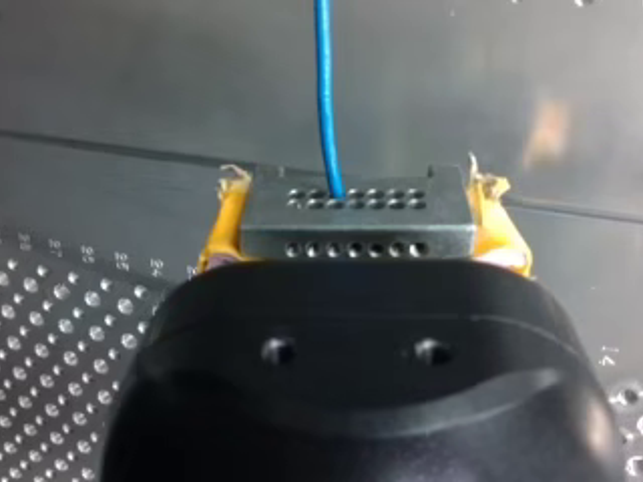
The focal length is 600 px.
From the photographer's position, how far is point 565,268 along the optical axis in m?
0.218

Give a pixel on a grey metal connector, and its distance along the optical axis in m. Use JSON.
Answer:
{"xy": [352, 225], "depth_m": 0.120}

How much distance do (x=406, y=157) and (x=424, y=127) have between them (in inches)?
0.52

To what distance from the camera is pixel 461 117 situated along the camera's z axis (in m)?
0.214

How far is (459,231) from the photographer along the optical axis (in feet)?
0.389

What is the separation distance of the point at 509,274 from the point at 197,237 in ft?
0.665

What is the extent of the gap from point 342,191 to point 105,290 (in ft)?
0.697

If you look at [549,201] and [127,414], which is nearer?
[127,414]

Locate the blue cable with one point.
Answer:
(326, 91)

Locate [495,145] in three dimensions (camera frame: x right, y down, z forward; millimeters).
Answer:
(62, -34, 213)

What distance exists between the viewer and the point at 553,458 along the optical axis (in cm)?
6.8

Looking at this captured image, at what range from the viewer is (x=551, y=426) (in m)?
0.070

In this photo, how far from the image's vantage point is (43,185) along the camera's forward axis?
0.974 feet

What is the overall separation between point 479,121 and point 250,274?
0.484 ft

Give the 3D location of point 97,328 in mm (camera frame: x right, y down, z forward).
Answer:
(-117, 46, 317)

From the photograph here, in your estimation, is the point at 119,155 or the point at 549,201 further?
the point at 119,155

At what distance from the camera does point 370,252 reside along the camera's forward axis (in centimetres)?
12.2

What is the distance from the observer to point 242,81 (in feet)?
0.788

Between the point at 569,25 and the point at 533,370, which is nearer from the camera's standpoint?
the point at 533,370
